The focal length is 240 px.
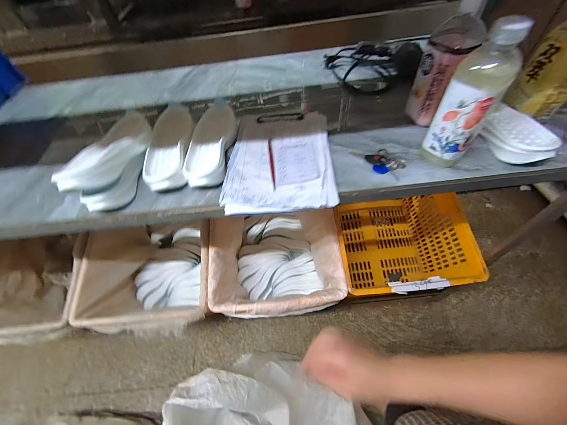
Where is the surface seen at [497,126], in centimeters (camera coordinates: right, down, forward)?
(44.3, -17.7, 50.5)

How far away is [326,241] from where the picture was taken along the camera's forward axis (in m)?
0.90

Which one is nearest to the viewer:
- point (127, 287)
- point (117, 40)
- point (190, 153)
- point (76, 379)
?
point (190, 153)

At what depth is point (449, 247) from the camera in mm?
972

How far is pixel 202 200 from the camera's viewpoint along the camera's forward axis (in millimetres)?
503

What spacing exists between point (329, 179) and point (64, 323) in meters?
1.01

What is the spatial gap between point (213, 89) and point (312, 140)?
0.43 metres

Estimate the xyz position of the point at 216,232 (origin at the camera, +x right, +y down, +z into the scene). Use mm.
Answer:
(-249, 75, 908)

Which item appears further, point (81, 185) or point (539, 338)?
point (539, 338)

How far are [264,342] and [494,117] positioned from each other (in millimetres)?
1202

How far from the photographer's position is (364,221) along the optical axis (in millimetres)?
1290

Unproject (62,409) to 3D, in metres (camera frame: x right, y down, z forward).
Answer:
(-0.996, 0.889, 1.103)

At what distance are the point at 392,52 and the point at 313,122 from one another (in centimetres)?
35.9

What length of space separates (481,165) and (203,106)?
2.045 feet

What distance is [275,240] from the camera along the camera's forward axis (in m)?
1.22

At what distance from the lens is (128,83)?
0.86 m

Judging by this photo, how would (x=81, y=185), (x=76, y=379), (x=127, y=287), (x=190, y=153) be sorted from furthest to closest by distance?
(x=76, y=379)
(x=127, y=287)
(x=190, y=153)
(x=81, y=185)

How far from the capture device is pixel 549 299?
119.6 centimetres

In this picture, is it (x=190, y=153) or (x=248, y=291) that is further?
(x=248, y=291)

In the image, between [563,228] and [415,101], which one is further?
[563,228]

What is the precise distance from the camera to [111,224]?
519mm

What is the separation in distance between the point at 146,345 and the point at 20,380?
0.64m

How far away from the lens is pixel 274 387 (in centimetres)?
87.2
